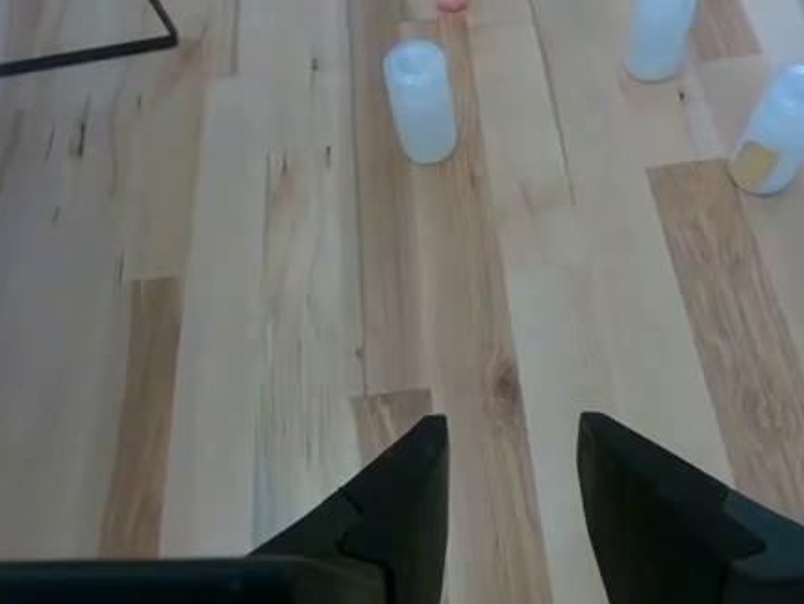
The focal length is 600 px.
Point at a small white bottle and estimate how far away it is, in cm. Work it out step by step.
Pixel: (417, 63)
Opposite edges: (410, 41), (434, 161)
Apparent size = √((434 − 410)² + (161 − 41)²) = 122 px
Real size ≈ 6.5 cm
Distance from the camera = focal length × real size ÷ apparent size = 600 × 6.5 ÷ 122 = 32.0 cm
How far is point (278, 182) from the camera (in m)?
0.36
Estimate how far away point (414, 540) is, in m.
0.07
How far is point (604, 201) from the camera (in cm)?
33.4
